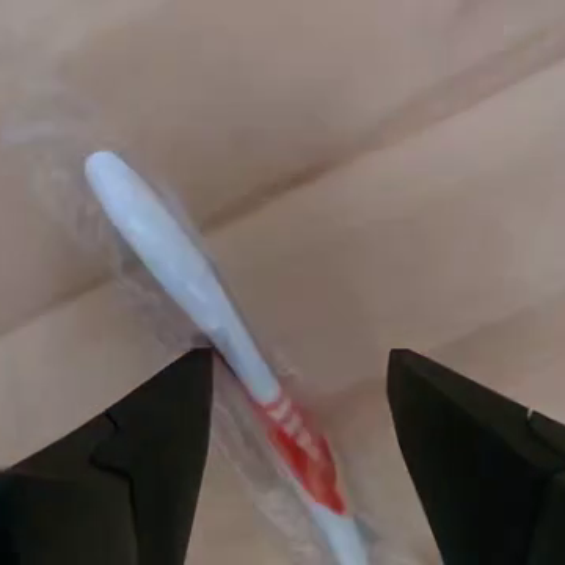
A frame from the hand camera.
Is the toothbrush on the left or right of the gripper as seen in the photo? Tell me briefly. That's left.
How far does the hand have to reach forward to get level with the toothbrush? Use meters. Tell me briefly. The toothbrush: 0.007 m.
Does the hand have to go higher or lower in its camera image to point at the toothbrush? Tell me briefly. It's up.
